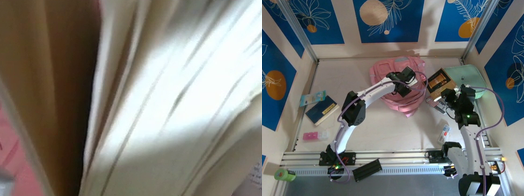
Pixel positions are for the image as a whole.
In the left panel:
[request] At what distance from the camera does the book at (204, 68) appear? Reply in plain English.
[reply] I'd say 5.4 cm.
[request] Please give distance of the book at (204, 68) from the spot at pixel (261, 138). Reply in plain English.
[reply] Straight line: 1.7 cm.
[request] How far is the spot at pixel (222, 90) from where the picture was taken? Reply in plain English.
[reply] Approximately 5.6 cm.
